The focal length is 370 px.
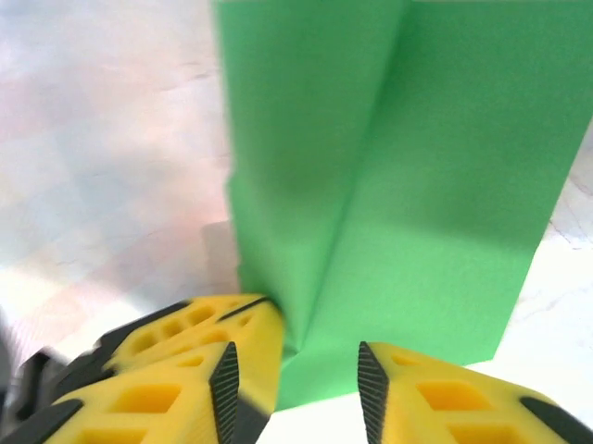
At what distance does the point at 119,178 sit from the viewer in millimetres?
168

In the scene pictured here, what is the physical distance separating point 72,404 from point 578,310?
0.407 ft

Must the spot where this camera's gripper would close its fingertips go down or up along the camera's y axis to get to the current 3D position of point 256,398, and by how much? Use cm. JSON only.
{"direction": "down", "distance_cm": 2.8}

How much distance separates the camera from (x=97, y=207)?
18.9 cm

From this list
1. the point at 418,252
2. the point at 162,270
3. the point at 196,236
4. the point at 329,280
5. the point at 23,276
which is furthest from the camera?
the point at 23,276

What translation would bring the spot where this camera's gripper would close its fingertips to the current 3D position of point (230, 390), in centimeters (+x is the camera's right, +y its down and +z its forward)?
(-1.7, 0.6, -0.3)

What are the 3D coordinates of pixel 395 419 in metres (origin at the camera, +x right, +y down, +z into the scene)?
(0.019, 0.035, 0.065)

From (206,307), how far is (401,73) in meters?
0.12

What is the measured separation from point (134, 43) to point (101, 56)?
0.02 m

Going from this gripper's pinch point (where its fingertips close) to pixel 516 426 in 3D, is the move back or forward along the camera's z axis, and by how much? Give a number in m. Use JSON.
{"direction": "back", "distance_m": 0.037}

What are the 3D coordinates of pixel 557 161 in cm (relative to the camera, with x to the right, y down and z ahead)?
(6.3, -1.5, 8.6)

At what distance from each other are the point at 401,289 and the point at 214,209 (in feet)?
0.26

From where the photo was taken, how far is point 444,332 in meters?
0.12

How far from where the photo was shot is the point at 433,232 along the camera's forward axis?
0.359 ft

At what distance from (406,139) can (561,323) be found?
0.07 meters

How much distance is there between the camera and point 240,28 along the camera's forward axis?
105 millimetres

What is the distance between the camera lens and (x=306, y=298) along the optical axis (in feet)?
0.48

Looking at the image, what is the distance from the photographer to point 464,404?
6.9cm

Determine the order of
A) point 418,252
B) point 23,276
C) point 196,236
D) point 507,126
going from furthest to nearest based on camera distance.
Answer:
point 23,276, point 196,236, point 418,252, point 507,126

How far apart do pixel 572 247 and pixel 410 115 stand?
2.13 inches

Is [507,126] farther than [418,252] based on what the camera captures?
No

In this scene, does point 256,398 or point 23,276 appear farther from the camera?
point 23,276

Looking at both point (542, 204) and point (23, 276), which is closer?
point (542, 204)

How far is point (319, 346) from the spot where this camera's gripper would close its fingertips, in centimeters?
7.1

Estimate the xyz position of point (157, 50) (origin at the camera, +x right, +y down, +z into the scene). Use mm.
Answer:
(-46, -59, 123)

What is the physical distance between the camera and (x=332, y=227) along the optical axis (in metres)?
0.12

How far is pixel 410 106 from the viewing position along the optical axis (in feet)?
0.31
